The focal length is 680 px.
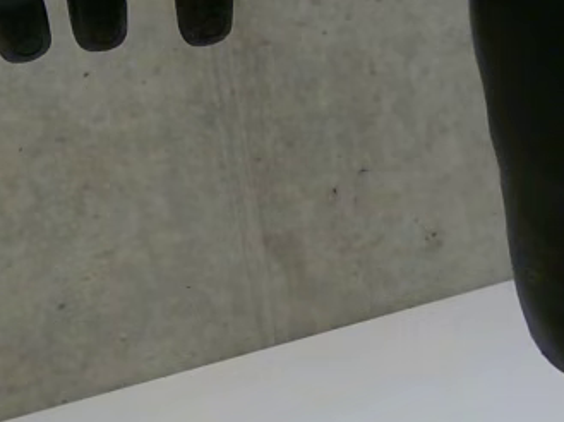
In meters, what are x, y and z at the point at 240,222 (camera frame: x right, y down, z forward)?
(-0.044, 0.012, 0.710)

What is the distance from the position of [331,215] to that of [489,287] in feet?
0.712

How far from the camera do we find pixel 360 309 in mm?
770

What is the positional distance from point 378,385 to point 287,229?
197 millimetres

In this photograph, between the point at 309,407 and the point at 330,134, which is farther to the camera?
the point at 330,134

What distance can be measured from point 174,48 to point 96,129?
11.0cm

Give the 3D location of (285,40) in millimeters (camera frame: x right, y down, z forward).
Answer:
(2, -175, 705)

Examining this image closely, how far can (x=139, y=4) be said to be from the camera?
64.8 centimetres

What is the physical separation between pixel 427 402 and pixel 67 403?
1.165ft

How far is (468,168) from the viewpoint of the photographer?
79.8cm

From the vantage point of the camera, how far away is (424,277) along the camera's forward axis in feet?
2.603

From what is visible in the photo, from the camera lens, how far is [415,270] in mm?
789

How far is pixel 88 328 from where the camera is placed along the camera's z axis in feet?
2.184

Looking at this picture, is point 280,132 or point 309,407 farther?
point 280,132

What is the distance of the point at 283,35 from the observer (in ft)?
2.307

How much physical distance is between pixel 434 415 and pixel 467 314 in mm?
213

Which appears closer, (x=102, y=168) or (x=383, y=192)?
(x=102, y=168)

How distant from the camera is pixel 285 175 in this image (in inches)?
28.40

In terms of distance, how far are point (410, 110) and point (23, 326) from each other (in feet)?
1.546

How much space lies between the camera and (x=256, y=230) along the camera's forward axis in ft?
2.352

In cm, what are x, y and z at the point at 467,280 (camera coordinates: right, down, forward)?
(21.7, 8.3, 81.3)
